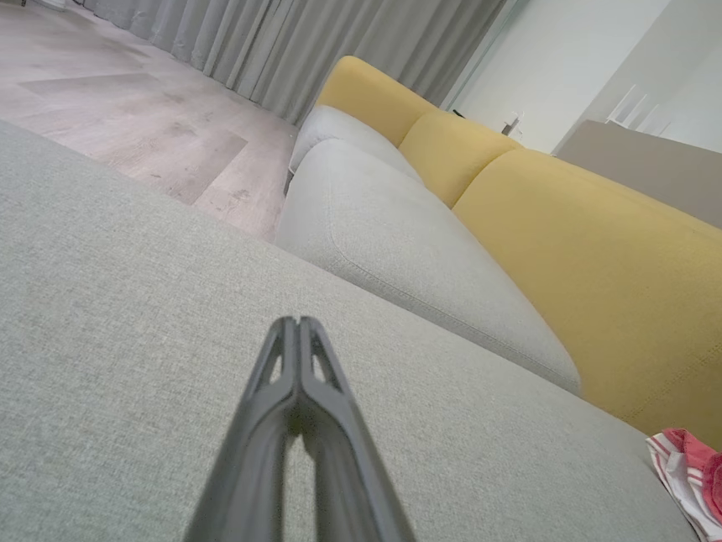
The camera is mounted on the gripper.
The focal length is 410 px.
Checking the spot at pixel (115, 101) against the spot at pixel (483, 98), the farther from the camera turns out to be the spot at pixel (483, 98).
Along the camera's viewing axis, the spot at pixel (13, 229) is 209 millimetres out.
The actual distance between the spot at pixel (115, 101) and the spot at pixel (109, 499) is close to 1925 millimetres.
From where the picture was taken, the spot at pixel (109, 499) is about 130 millimetres away.
